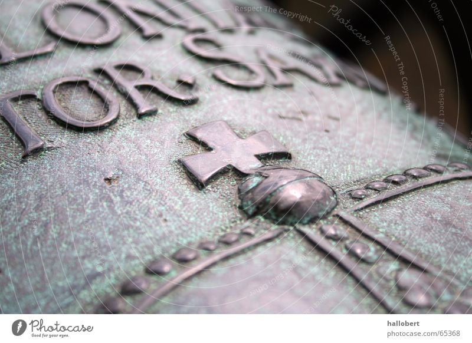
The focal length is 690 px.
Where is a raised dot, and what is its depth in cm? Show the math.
Pixel: (286, 196)
Edge pixels: (239, 190), (337, 201)
Size in pixels = √((337 − 239)² + (201 − 190)²) = 99 px
Real size ≈ 3.1 cm
Distance from the camera = focal length × real size / size in pixels = 690 × 3.1 / 99 = 21.6 cm
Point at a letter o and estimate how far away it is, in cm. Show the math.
Pixel: (74, 121)
Edge pixels: (42, 94), (118, 114)
Size in pixels = √((118 − 42)² + (114 − 94)²) = 79 px
Real size ≈ 2.7 cm
Distance from the camera = focal length × real size / size in pixels = 690 × 2.7 / 79 = 23.6 cm
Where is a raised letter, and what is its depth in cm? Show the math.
Pixel: (141, 83)
Edge pixels: (98, 69), (193, 103)
Size in pixels = √((193 − 98)² + (103 − 69)²) = 101 px
Real size ≈ 3.8 cm
Distance from the camera = focal length × real size / size in pixels = 690 × 3.8 / 101 = 26.0 cm
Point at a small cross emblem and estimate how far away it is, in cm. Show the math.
Pixel: (229, 151)
Edge pixels: (180, 161), (284, 147)
Size in pixels = √((284 − 180)² + (161 − 147)²) = 105 px
Real size ≈ 3.6 cm
Distance from the camera = focal length × real size / size in pixels = 690 × 3.6 / 105 = 23.7 cm
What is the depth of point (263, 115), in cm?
26.2
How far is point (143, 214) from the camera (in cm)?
21.2
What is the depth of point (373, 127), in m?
0.279
